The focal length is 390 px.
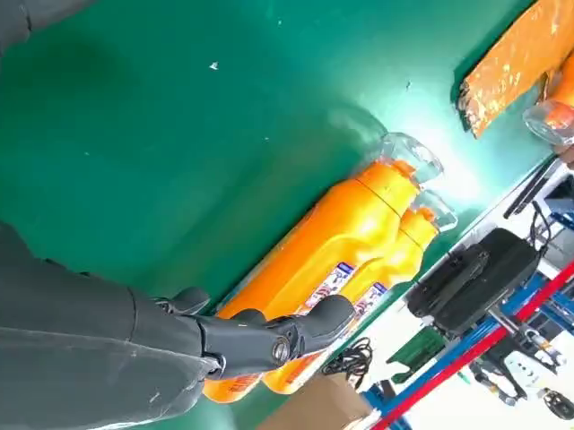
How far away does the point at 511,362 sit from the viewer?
3664mm

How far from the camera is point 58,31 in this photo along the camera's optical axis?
0.500ft

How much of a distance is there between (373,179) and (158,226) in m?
0.178

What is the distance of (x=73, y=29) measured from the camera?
0.155m

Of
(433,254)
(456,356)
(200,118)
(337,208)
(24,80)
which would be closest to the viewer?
(24,80)

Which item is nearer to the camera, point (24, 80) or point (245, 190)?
point (24, 80)

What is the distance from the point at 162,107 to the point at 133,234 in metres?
0.092

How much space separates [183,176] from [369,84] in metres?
0.156

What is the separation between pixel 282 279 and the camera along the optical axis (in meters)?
0.324

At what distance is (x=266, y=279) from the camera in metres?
0.330

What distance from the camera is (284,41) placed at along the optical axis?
225 mm

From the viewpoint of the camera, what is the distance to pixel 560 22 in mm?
407

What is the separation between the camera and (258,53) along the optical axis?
220 millimetres

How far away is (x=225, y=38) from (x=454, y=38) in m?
0.213

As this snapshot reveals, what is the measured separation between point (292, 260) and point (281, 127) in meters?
0.112

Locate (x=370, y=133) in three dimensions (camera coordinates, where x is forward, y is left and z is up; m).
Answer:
(0.343, -0.072, 0.070)

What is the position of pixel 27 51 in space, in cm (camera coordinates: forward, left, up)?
(15.0, 10.6, 6.7)

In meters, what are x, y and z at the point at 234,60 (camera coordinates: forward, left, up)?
(0.213, 0.029, 0.085)

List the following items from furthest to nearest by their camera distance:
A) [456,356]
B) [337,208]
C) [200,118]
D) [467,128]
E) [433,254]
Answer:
[456,356], [433,254], [467,128], [337,208], [200,118]

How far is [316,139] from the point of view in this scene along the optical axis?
0.302 meters

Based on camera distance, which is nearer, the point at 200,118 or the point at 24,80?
the point at 24,80

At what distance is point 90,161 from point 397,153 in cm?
24.1

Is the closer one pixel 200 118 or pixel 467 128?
pixel 200 118
